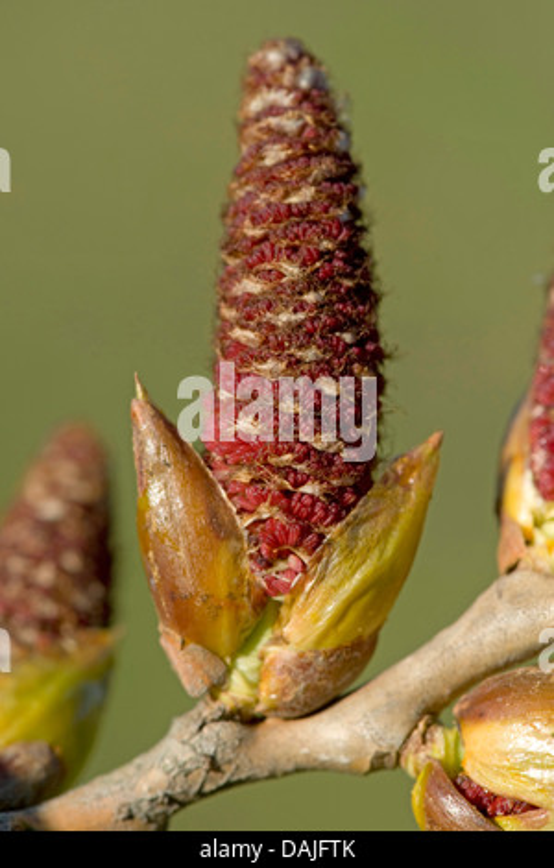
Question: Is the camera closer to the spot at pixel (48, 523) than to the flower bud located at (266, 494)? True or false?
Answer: false

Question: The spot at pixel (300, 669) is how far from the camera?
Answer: roughly 8.0cm

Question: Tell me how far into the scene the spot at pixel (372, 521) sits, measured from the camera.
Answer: roughly 7.9cm

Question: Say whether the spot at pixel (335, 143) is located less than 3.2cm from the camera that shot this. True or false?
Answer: false

